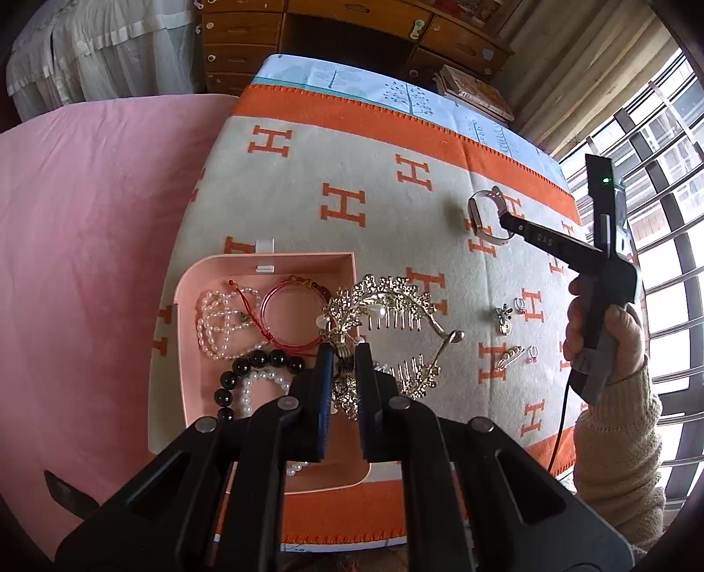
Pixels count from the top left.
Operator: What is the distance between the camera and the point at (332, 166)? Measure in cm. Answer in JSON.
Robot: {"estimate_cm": 28.0}
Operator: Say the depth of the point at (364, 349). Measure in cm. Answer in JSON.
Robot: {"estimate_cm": 11.4}
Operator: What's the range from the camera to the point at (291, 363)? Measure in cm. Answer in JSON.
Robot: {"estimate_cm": 20.0}
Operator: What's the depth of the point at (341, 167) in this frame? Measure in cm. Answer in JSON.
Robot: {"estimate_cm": 28.2}
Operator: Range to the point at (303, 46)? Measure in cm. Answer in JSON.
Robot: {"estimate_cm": 84.3}
